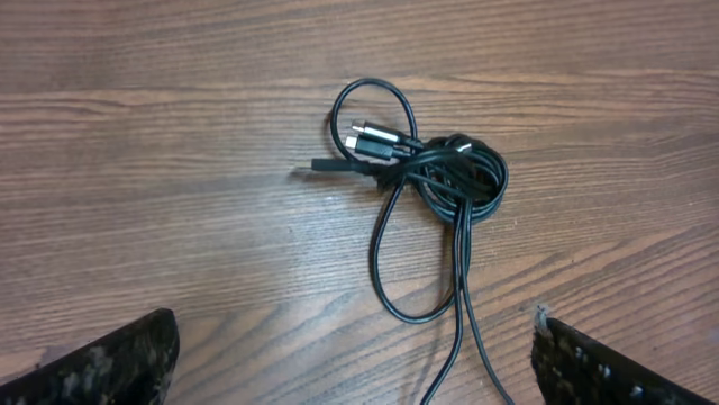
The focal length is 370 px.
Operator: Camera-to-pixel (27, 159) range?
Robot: About 229 millimeters
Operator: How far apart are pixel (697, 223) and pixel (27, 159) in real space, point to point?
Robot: About 544 millimeters
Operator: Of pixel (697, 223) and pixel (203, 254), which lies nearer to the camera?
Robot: Pixel (203, 254)
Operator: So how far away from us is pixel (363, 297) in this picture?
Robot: About 259 millimeters
